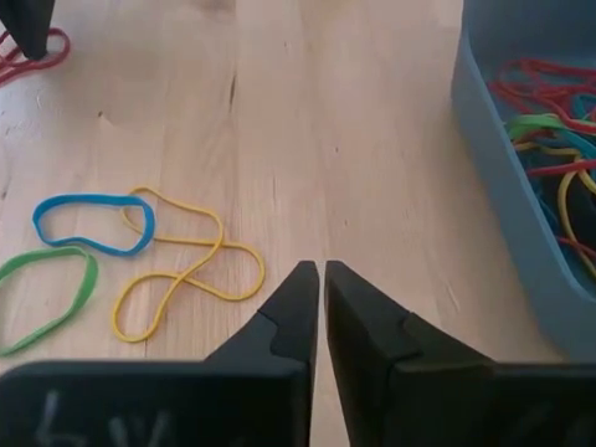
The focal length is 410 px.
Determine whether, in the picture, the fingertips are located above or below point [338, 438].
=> above
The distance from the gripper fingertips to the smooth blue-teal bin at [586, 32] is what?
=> 24.1 centimeters
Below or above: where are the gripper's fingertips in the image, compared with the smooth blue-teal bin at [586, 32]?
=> below
